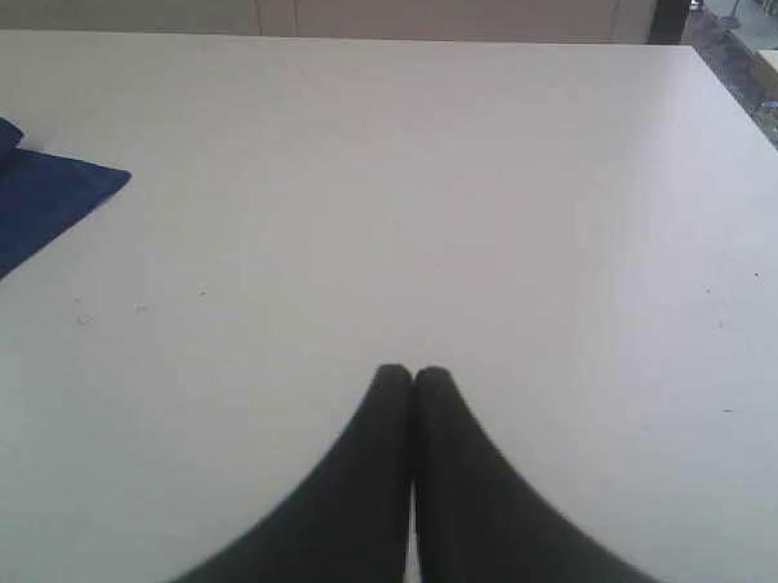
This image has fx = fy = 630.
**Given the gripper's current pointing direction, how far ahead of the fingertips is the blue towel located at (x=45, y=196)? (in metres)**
about 0.33 metres

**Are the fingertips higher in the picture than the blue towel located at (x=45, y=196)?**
no

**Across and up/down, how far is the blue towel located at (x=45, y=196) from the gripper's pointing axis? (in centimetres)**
25 centimetres to the left, 5 centimetres down

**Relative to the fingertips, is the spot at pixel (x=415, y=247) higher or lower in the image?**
higher

